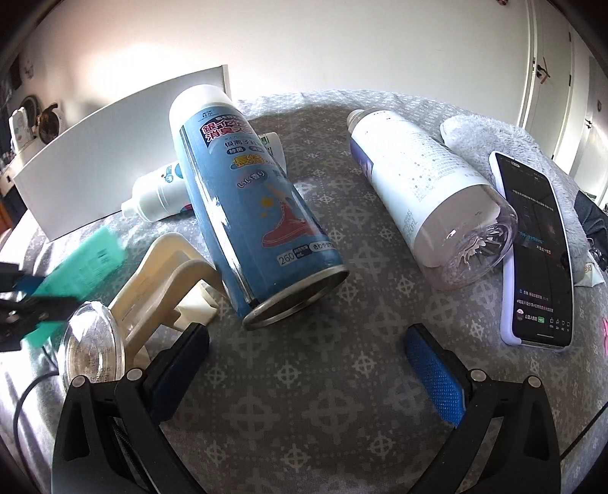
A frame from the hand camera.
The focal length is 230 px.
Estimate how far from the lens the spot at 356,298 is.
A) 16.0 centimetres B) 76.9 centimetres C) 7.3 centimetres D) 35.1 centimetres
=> A) 16.0 centimetres
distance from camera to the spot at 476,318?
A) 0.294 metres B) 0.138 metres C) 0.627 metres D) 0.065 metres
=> B) 0.138 metres
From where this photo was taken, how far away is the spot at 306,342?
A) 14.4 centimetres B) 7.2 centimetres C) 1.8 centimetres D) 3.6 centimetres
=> A) 14.4 centimetres
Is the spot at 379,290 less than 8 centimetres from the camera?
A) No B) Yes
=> A) No
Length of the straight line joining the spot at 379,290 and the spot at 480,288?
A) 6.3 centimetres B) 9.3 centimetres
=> B) 9.3 centimetres
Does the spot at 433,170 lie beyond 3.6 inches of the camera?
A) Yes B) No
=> A) Yes
